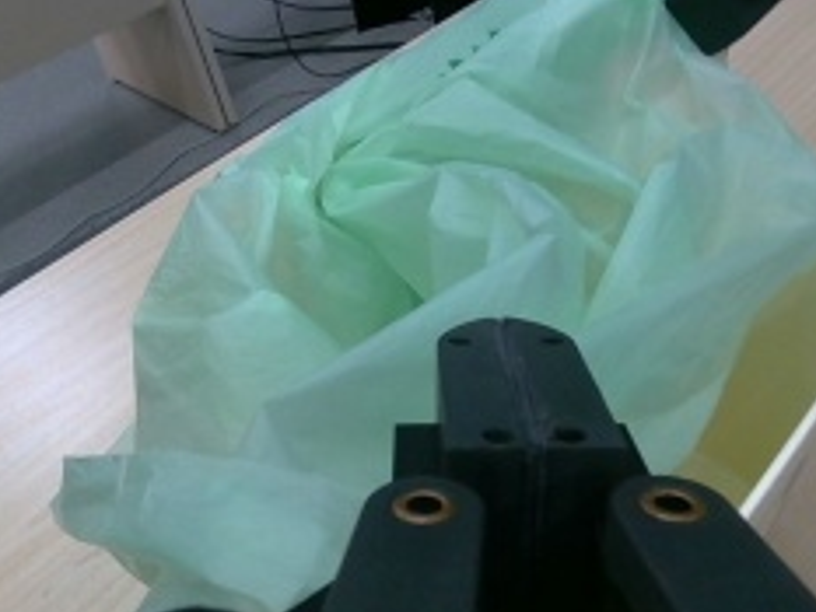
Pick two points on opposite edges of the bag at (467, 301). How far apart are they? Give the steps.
Real size ~ 19.0 cm
Edges: (83, 537), (775, 113)
Size in pixels = sqrt((775 - 83)**2 + (537 - 113)**2) = 812 px
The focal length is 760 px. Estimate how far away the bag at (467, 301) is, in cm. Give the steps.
Depth = focal length * real size / size in pixels = 760 * 19.0 / 812 = 17.8 cm
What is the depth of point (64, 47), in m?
1.511
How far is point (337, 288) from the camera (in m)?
0.199
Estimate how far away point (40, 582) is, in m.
0.313
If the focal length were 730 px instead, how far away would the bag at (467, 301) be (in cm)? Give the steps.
Depth = focal length * real size / size in pixels = 730 * 19.0 / 812 = 17.1 cm
